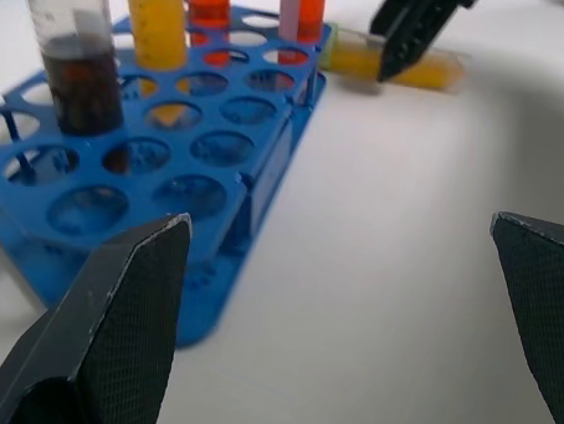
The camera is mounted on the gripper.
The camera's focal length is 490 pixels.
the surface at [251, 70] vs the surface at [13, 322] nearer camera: surface at [13, 322]
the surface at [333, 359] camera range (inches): 8
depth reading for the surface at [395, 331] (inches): 8
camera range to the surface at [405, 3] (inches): 14
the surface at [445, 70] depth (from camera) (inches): 14
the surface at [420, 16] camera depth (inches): 12
